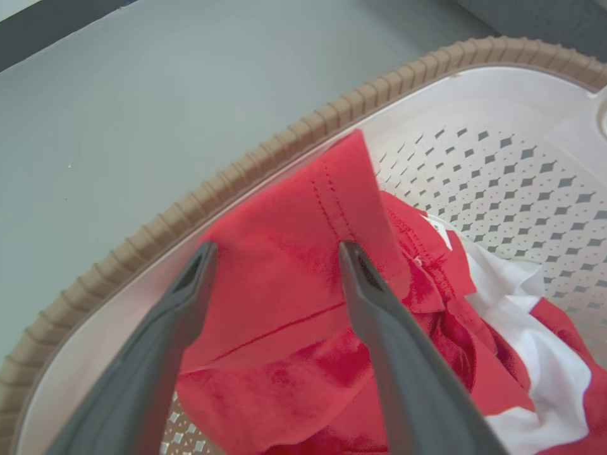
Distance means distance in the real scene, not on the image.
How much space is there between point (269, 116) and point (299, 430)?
0.26 metres

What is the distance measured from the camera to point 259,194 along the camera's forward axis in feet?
0.37

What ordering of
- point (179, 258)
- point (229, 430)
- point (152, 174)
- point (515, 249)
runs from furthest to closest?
point (152, 174) → point (515, 249) → point (229, 430) → point (179, 258)

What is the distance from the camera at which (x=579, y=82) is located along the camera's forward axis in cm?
14.9

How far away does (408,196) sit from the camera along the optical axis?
0.748 feet

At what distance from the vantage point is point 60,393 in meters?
0.10

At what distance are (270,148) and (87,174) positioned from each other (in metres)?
0.24

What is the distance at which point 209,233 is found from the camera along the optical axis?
0.356 feet

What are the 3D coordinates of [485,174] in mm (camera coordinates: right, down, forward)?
(115, -33, 202)

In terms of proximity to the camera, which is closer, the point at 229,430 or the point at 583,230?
the point at 229,430

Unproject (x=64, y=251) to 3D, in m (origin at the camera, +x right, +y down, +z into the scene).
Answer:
(-0.205, 0.020, 0.241)

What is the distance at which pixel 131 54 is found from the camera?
1.032 feet

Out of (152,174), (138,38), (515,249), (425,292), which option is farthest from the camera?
(138,38)

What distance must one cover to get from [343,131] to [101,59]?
0.33m

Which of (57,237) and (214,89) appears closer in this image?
(57,237)

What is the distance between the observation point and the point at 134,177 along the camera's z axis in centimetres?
27.0

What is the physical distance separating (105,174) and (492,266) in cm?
32.6

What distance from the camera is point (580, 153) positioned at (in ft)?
0.54

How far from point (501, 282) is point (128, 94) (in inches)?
14.33

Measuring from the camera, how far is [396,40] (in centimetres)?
34.7

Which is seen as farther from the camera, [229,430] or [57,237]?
[57,237]

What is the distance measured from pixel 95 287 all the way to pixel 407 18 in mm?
410

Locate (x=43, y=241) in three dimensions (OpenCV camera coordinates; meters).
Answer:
(-0.226, 0.011, 0.243)
